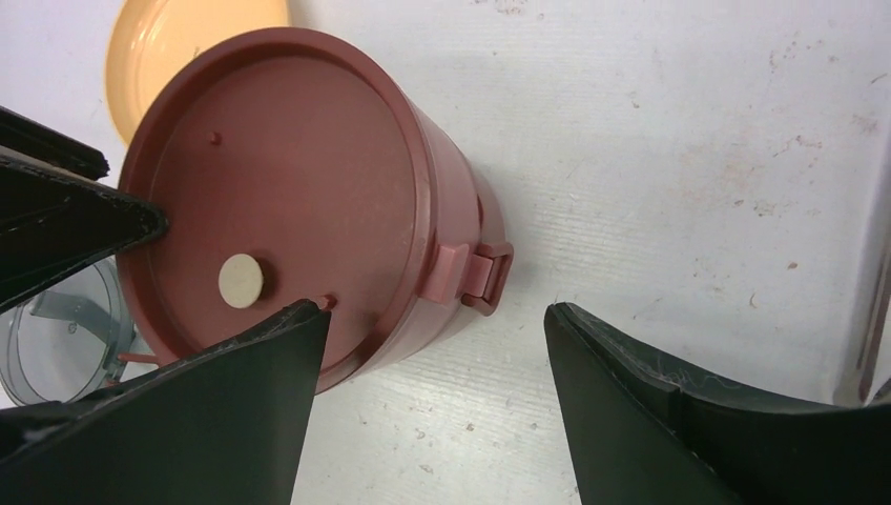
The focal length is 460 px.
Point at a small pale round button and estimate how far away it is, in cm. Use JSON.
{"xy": [240, 279], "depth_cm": 17.4}
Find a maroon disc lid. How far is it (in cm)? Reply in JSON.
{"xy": [276, 162], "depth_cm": 18.2}
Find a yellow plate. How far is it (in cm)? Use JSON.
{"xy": [165, 28], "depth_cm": 41.7}
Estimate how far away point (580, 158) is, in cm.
30.1
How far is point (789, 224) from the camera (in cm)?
26.2
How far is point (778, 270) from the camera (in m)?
0.262
